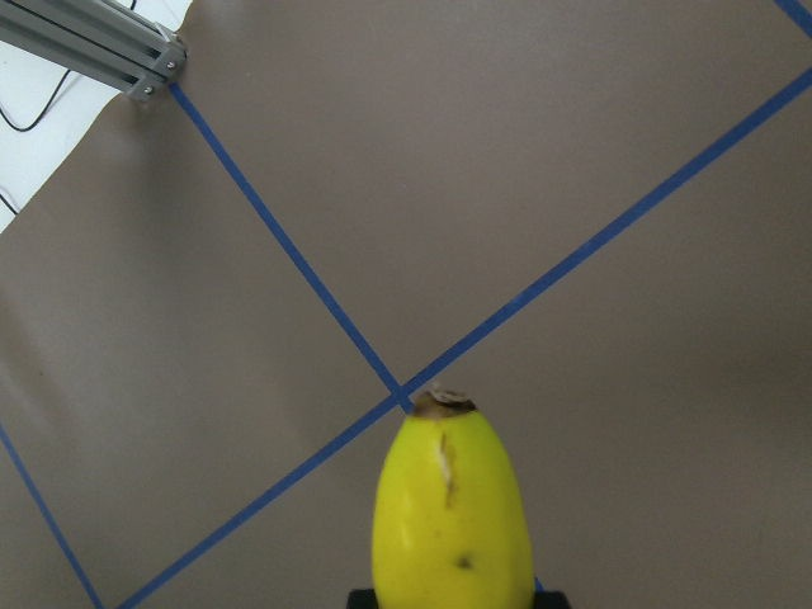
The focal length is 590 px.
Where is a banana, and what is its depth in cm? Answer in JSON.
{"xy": [449, 527], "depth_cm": 13.3}
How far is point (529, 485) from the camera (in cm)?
45.6
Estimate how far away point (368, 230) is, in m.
0.493
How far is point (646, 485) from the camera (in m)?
0.429
